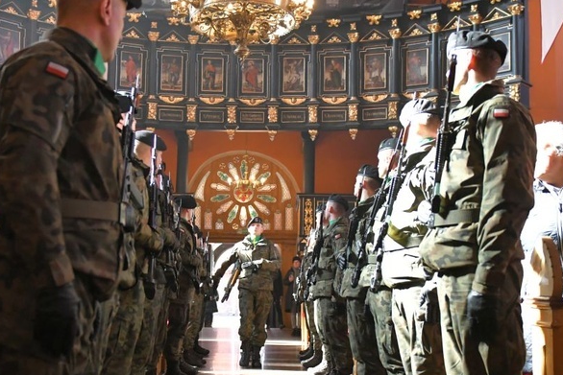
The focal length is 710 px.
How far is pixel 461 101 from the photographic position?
10.6 feet

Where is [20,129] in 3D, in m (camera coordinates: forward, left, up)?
(1.92, 0.71, 0.16)

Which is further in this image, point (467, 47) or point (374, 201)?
point (374, 201)

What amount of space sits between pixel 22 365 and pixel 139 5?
133cm

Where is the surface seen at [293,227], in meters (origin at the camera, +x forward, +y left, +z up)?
(17.83, -0.30, -1.02)

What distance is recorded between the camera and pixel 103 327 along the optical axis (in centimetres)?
234

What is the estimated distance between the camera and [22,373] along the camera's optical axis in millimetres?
1958

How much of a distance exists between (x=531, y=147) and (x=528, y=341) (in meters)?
1.33

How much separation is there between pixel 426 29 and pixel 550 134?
10.7 meters

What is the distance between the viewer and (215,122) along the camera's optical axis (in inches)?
596

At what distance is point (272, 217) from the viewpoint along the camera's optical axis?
17926 mm

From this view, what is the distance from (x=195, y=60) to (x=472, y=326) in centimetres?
1311

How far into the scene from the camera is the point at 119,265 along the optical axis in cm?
219

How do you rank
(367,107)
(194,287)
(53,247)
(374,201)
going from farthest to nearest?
(367,107)
(194,287)
(374,201)
(53,247)

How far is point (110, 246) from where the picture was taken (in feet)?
7.07

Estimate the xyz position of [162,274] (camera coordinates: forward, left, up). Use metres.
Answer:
(4.99, 0.84, -0.62)

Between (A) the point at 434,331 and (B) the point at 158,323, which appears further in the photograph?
(B) the point at 158,323

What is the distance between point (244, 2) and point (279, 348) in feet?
18.8

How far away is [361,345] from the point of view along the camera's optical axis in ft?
17.4

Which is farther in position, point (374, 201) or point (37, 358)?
point (374, 201)

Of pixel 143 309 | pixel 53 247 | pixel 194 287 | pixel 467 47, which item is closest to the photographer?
pixel 53 247

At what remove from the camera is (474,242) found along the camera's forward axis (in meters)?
2.87

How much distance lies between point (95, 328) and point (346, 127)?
12963 millimetres
